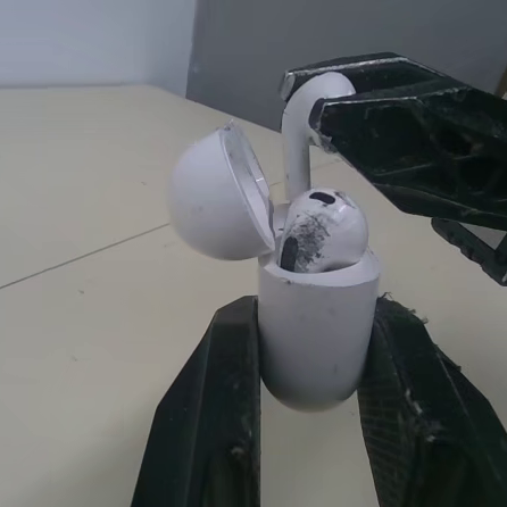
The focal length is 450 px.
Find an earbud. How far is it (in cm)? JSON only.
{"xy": [326, 226], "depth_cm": 7.0}
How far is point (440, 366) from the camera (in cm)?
6.7
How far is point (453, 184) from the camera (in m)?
0.08
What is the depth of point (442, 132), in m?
0.08
